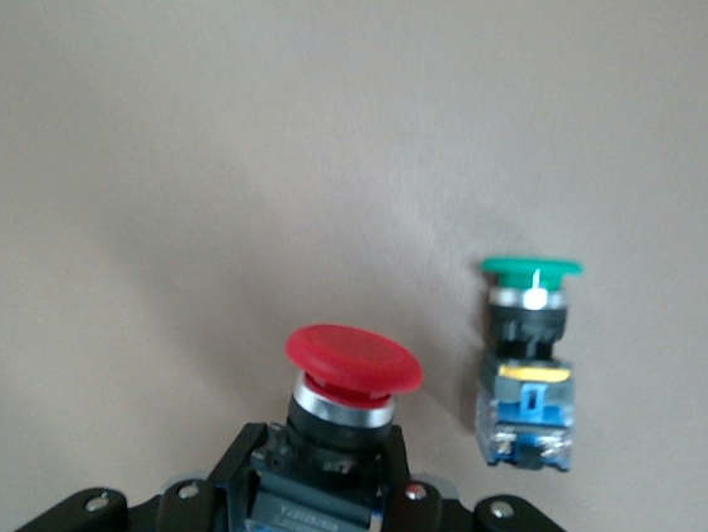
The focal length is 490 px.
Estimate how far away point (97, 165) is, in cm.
22.7
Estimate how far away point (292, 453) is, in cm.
13.8
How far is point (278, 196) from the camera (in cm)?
21.9
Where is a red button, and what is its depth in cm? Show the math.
Position in the image: (354, 366)
Edge pixels: (287, 344), (416, 387)
Span in the image = sqrt((416 - 287)**2 + (387 - 344)**2) = 136 px
True span ~ 3.8 cm
Depth = focal length * true span / span in the image = 490 * 3.8 / 136 = 13.7 cm
